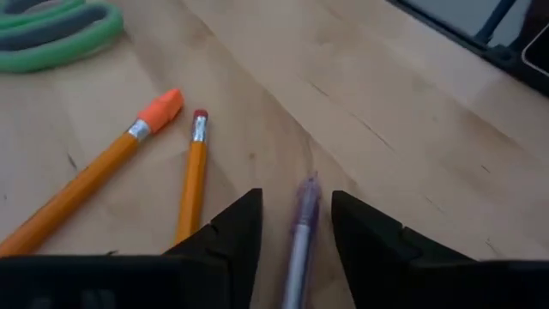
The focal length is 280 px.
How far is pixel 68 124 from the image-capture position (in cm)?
12.8

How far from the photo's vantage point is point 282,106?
0.478 feet

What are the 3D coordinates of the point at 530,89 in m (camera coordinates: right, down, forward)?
(0.159, -0.042, 0.172)

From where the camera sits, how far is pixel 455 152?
5.45 inches

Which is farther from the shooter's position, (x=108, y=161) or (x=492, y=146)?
(x=492, y=146)

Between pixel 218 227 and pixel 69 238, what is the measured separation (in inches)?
2.59

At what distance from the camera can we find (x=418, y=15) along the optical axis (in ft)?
0.713

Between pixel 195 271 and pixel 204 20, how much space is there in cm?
19.0

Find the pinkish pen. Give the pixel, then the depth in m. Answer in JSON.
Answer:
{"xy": [299, 245], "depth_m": 0.103}

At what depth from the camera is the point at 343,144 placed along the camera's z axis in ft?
0.442

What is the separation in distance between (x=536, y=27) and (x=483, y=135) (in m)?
0.080

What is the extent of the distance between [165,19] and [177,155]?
0.115 m

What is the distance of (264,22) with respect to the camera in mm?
192

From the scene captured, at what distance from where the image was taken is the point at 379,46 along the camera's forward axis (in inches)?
7.35

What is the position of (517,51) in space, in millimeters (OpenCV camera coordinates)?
(151, -66, 171)

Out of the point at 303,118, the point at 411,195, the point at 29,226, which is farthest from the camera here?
the point at 303,118

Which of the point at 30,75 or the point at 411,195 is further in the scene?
the point at 30,75

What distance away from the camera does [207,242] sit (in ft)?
0.212
